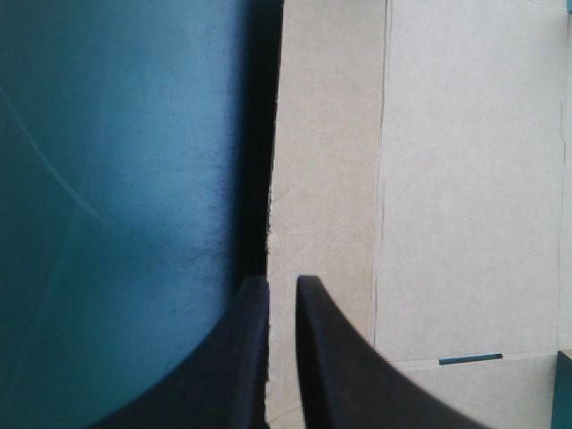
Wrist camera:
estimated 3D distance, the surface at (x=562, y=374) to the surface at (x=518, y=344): 50mm
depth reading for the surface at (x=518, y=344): 330mm
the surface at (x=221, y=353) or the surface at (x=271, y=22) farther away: the surface at (x=271, y=22)
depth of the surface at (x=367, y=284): 285mm
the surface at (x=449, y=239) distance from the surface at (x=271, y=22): 189mm
